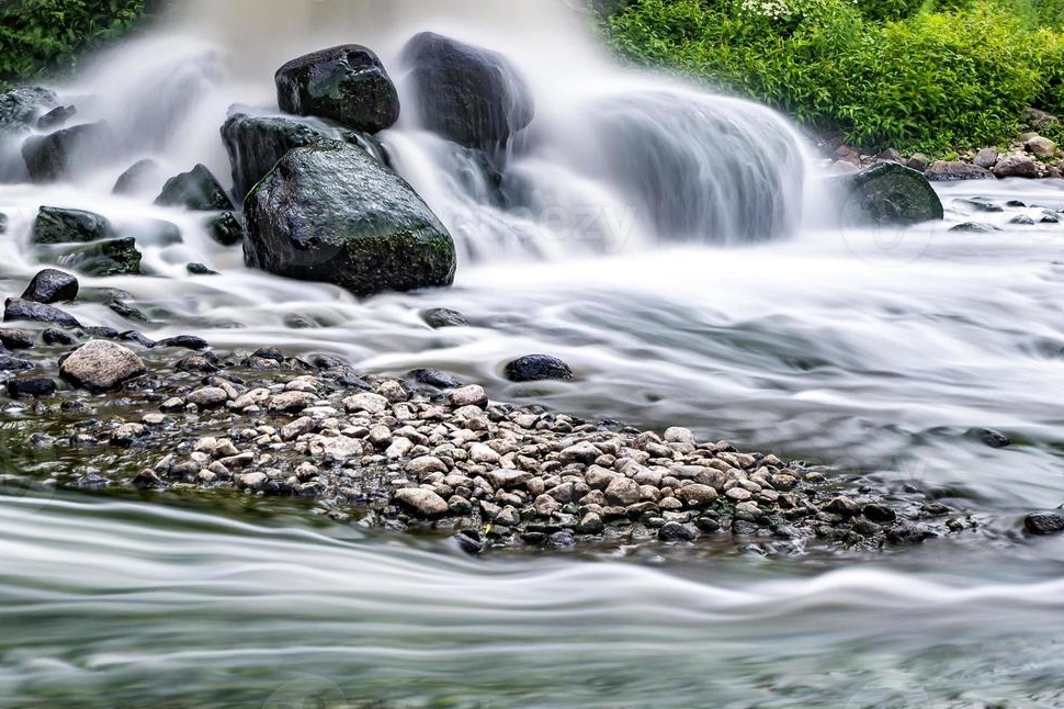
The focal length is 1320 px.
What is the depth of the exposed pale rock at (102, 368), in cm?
509.8
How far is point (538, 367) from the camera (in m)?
5.648
